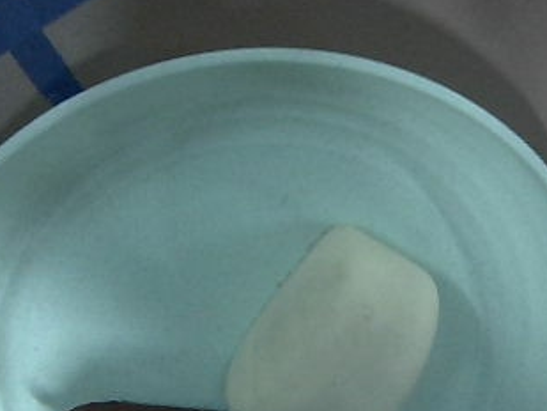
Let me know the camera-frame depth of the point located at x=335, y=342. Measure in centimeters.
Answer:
23.1 centimetres
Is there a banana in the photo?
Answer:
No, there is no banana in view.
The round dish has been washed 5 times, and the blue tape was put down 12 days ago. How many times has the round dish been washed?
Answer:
The round dish has been washed 5 times.
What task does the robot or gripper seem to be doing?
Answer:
Placing or picking up the off-white object in the dish.
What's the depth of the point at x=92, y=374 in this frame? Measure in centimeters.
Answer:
24.6 centimetres
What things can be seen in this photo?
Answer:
There is a pale teal round dish, an off-white rounded object in it, blue tape on a grey-brown surface, and part of a dark red object at the bottom edge.
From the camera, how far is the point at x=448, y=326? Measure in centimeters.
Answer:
25.3 centimetres
